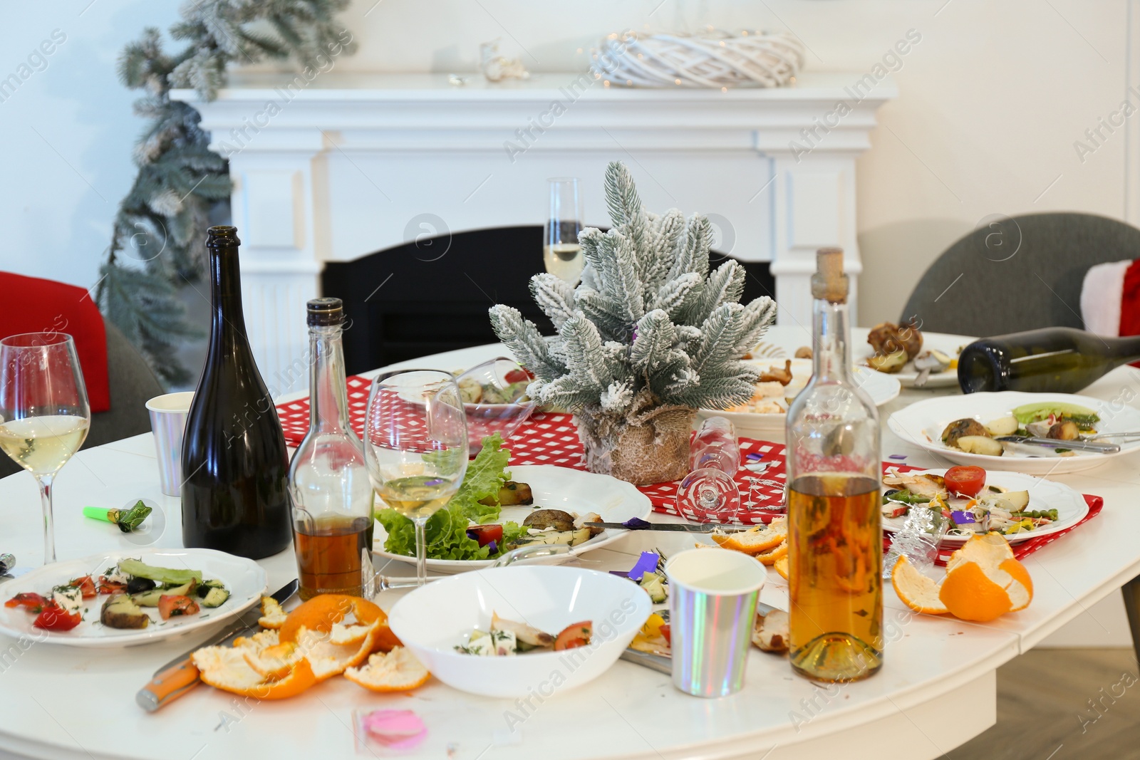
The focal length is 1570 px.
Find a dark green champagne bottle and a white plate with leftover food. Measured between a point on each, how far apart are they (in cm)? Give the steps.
Dark green champagne bottle: at (233, 432), depth ≈ 131.2 cm
White plate with leftover food: at (548, 518), depth ≈ 132.7 cm
Difference across the image ≈ 27.4 cm
Depth difference = 132.7 − 131.2 = 1.5 cm
Total distance = √(difference across the image² + depth difference²) = √(27.4² + 1.5²) = 27.4 cm
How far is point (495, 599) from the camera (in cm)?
116.0
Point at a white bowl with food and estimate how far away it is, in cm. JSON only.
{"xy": [520, 627], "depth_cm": 112.6}
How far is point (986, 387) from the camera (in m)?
1.766
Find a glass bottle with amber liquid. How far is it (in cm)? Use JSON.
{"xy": [835, 501], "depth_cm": 107.7}
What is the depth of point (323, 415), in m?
1.216
